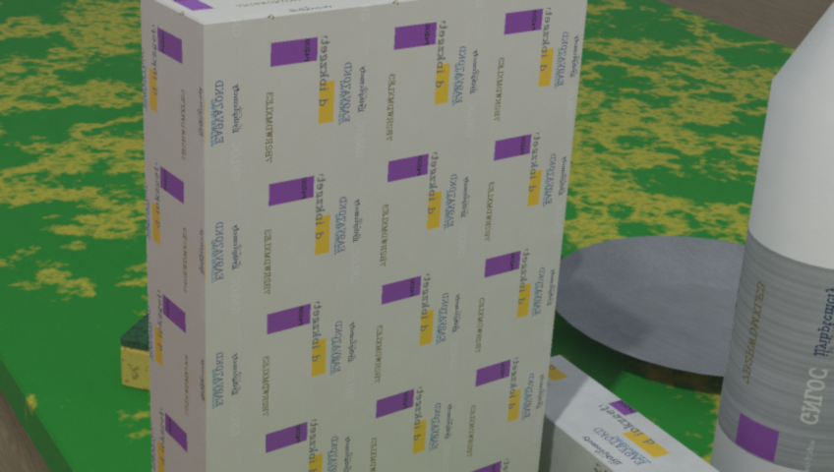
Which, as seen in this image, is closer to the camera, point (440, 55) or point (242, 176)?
point (242, 176)

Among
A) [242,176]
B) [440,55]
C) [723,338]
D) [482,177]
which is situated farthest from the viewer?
[723,338]

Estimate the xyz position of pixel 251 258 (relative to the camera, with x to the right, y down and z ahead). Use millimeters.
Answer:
(-70, 9, 577)

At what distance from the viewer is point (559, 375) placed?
0.802 m

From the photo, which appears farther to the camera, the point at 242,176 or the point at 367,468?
the point at 367,468

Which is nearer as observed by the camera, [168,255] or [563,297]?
[168,255]

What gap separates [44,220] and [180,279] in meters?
0.515

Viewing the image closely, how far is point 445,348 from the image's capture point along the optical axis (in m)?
0.665

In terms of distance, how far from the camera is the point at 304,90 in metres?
0.563

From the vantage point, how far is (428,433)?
0.679m

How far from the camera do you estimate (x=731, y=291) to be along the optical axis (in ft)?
3.298

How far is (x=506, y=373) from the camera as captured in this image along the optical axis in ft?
2.288

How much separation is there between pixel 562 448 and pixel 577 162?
543 mm

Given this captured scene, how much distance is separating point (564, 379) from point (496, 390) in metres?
0.111

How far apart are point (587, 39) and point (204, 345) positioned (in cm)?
115.9

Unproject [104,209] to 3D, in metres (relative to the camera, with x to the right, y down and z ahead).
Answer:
(-0.248, -0.021, 1.093)

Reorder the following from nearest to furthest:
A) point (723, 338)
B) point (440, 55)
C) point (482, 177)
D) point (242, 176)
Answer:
point (242, 176) → point (440, 55) → point (482, 177) → point (723, 338)

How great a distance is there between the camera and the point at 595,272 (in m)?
0.999

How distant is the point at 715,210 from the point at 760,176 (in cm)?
47.3

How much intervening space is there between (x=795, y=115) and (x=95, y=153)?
0.717 meters

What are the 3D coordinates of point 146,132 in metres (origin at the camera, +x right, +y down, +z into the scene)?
(-0.116, -0.044, 0.588)

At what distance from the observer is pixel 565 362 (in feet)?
2.681

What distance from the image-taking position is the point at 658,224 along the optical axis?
3.702ft
